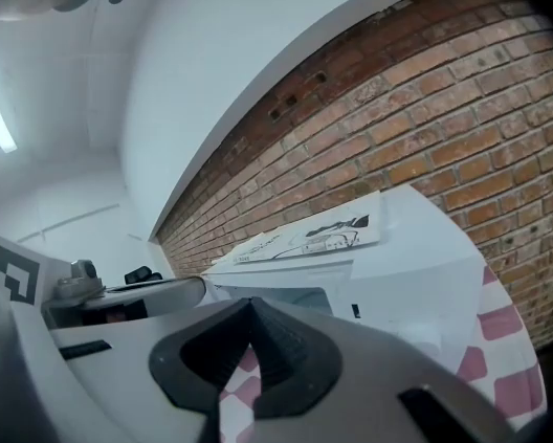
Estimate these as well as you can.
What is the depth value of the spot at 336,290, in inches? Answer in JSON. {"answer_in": 6.1}
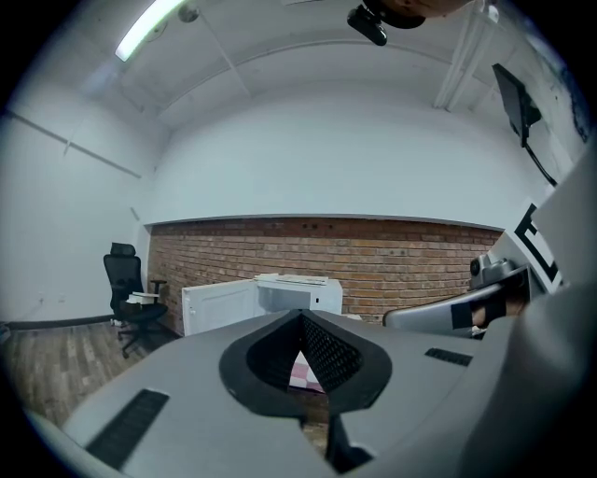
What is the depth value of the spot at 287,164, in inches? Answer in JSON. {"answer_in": 39.2}
